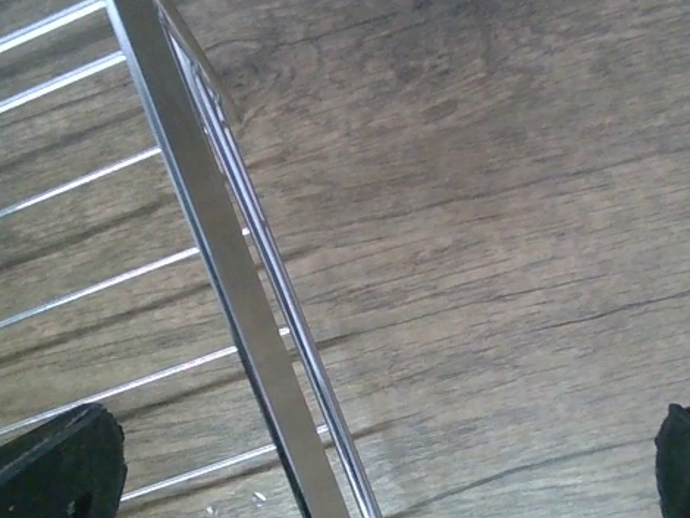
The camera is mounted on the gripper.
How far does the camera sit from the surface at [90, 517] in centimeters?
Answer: 9.0
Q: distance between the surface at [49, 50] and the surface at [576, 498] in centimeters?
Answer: 22.6
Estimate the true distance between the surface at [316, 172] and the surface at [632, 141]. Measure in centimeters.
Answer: 9.8
